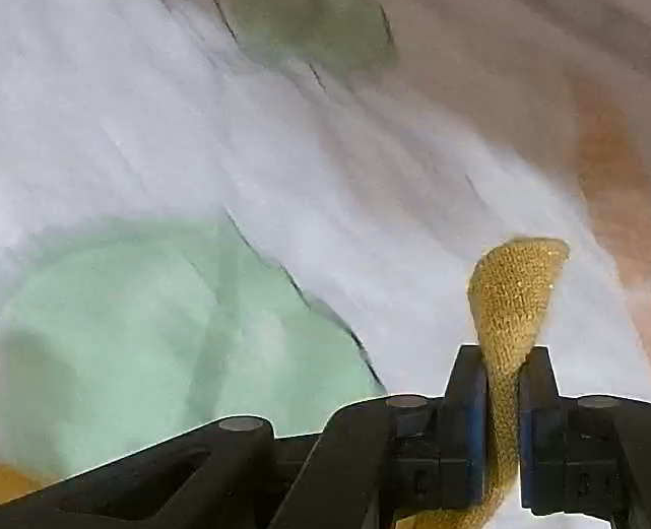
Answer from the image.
How far away from the viewer does pixel (320, 17) sit? [meters] Tell me briefly.

It's 0.793 m away.

How far is pixel (499, 207) from me, looking through this camera? [meters] Tell me briefly.

It's 0.685 m away.

For pixel (577, 71) and pixel (52, 276), which is farther from the camera? Tell me briefly.

The farther one is pixel (577, 71).

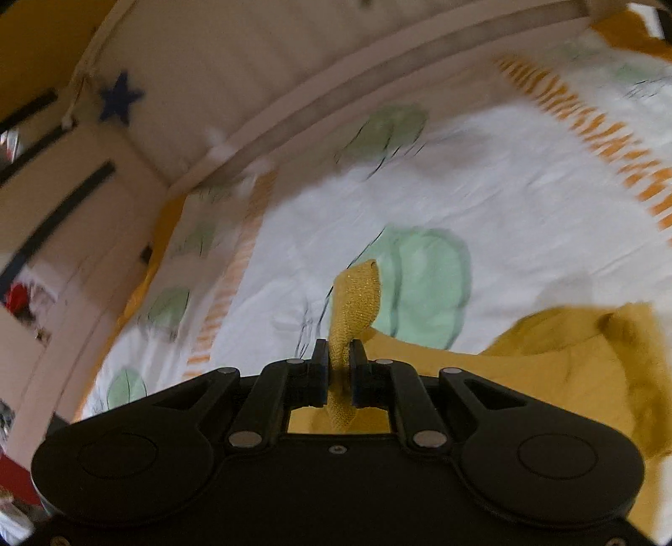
How far away from the viewer does pixel (449, 115) sit? [meters] Tell me briefly.

It's 0.612 m away.

How far is pixel (324, 10) from me, looking through this camera? [meters] Tell me briefly.

It's 0.687 m away.

For pixel (106, 242) and pixel (396, 374), which is farther from the camera? Tell me briefly.

The farther one is pixel (106, 242).

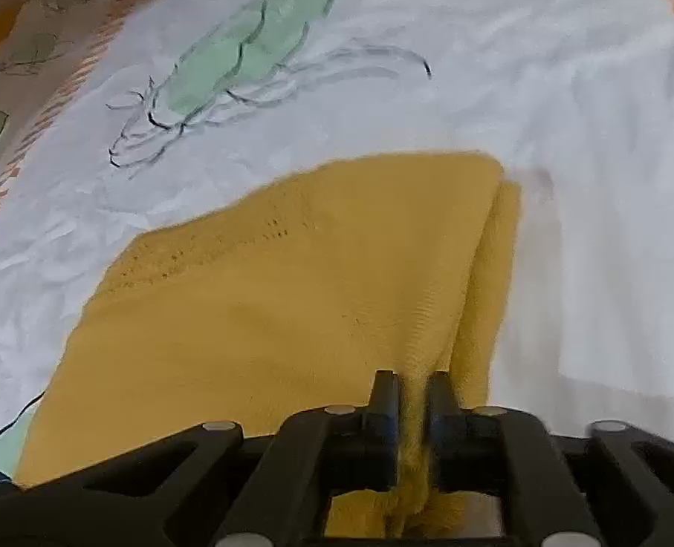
How far away from the viewer does pixel (183, 91) sit? [meters] Tell me briefly.

It's 0.547 m away.

How far is pixel (562, 340) from me, looking through this camera? [meters] Tell me briefly.

It's 0.174 m away.

For pixel (74, 417) and pixel (611, 279), which is farther from the camera? Tell me briefly.

The farther one is pixel (74, 417).

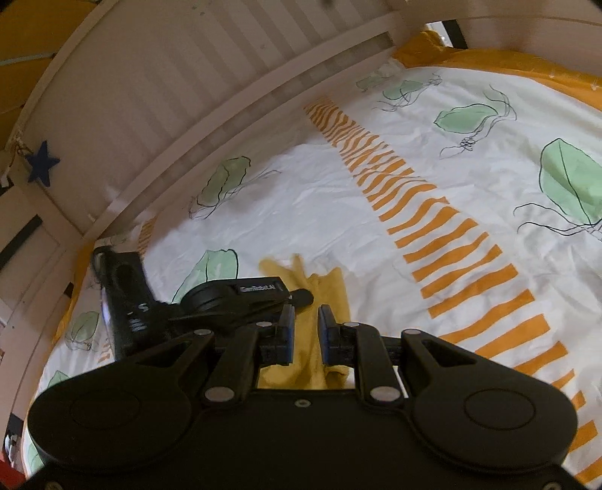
How far away from the viewer does pixel (207, 55) sit? [meters] Tell me briefly.

It's 0.885 m away.

How far is pixel (67, 196) from me, looking through this camera? [meters] Tell me briefly.

It's 1.096 m away.

For pixel (298, 211) and pixel (527, 264), which is farther from the camera? Tell me briefly.

The farther one is pixel (298, 211).

